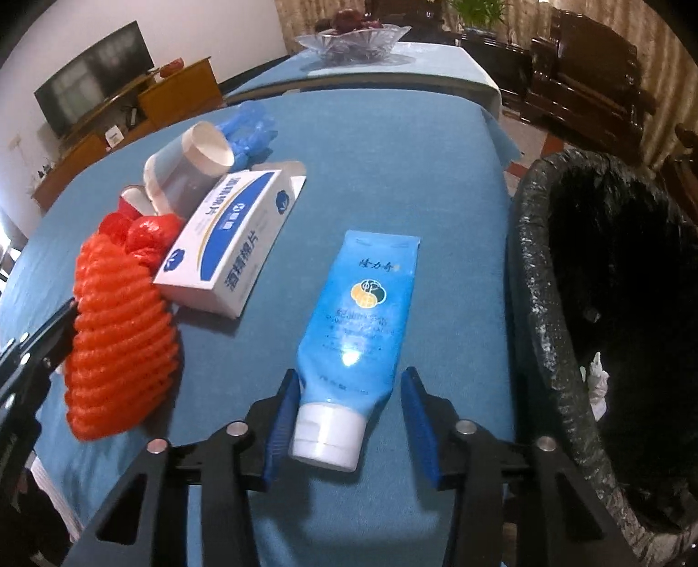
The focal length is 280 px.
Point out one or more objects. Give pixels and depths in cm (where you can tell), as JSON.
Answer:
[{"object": "net", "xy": [118, 329]}, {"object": "blue tube", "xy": [360, 311], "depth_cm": 13.0}, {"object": "black liner", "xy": [533, 265], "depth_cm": 11.1}, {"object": "blue glove", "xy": [252, 128], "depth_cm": 23.9}]

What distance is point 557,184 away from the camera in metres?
0.147

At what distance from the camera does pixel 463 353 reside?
124 millimetres

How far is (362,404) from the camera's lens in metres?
0.103

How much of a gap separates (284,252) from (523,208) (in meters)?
0.148

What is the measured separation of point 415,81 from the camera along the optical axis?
1.314 feet

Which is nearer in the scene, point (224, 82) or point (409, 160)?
point (409, 160)

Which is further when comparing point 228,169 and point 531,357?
point 228,169

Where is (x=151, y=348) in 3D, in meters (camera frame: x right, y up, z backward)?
(-0.100, -0.031, -0.113)

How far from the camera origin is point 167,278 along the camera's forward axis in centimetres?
13.7

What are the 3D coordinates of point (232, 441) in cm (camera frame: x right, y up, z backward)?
(-3.3, -4.4, -6.5)

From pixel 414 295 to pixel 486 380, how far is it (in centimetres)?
5.8

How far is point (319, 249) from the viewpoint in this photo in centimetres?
17.2

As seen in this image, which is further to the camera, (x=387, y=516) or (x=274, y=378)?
(x=274, y=378)

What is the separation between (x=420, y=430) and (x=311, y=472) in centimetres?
5.8

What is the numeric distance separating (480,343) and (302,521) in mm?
119

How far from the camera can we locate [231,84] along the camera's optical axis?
247.1 cm

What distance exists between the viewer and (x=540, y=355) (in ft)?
0.298
